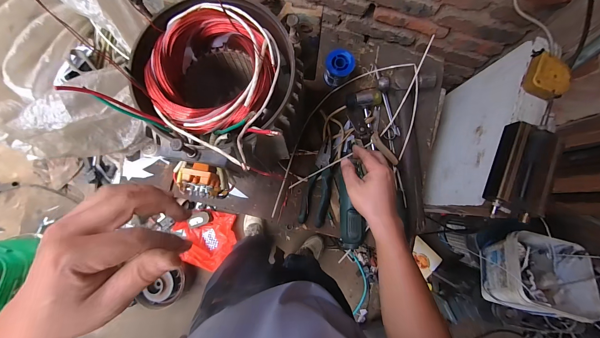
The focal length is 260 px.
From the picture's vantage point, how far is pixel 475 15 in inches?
26.92

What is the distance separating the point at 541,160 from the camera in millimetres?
423

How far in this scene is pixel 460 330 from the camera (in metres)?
1.193

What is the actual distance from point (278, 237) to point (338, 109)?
0.947 m

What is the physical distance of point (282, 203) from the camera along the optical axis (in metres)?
0.567

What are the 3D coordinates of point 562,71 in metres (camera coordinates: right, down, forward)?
(0.472, -0.175, 0.463)

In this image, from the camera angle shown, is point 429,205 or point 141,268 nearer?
point 141,268

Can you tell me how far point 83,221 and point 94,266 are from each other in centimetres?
3.8

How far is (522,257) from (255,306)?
82.2 cm

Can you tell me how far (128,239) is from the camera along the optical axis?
19.1 centimetres

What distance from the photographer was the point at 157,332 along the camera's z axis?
1.358 meters

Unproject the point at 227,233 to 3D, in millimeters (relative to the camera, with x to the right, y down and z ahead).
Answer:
(-376, 334, 1332)

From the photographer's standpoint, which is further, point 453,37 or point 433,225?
point 433,225

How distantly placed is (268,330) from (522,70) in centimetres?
64.0

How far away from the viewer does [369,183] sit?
1.292 feet

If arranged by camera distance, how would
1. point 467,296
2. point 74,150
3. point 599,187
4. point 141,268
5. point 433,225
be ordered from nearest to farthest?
point 141,268, point 74,150, point 599,187, point 467,296, point 433,225

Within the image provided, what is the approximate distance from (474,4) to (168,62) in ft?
2.449

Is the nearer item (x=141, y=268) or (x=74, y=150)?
(x=141, y=268)

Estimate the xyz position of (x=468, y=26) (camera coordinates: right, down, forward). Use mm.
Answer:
(472, -400, 723)

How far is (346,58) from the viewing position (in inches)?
22.15

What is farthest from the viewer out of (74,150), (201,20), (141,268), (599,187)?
(599,187)

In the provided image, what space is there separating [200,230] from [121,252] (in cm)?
126.9

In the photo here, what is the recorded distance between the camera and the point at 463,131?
24.30 inches
